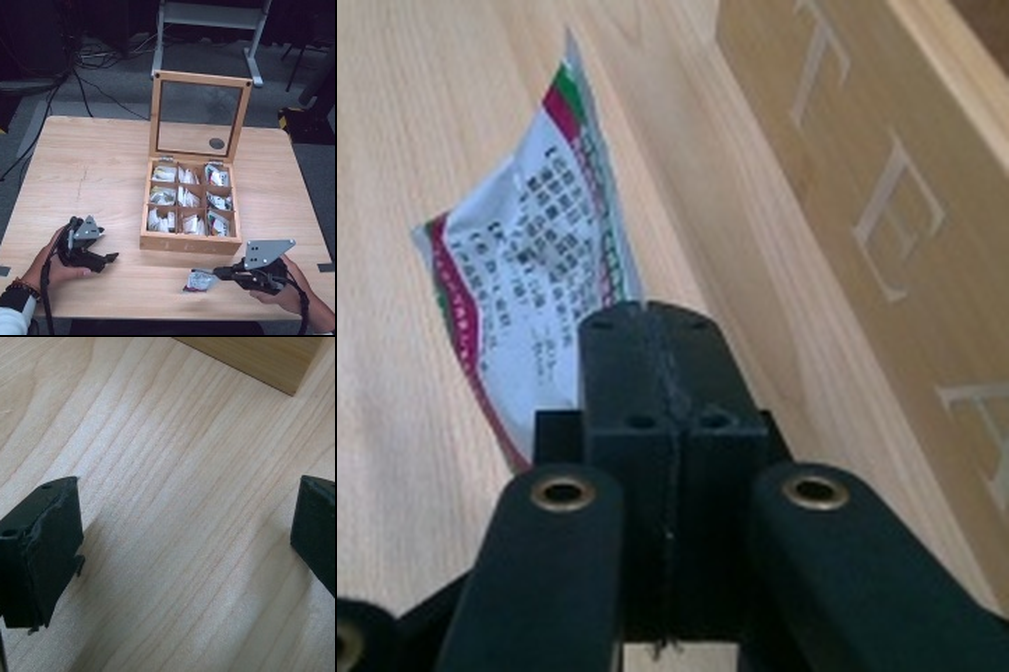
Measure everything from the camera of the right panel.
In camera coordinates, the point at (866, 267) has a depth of 205 mm.
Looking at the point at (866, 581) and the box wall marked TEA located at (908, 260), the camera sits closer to the point at (866, 581).
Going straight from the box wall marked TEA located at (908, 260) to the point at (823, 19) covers 65 mm.
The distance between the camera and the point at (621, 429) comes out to 80 mm.
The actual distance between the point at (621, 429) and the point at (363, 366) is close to 139 mm.
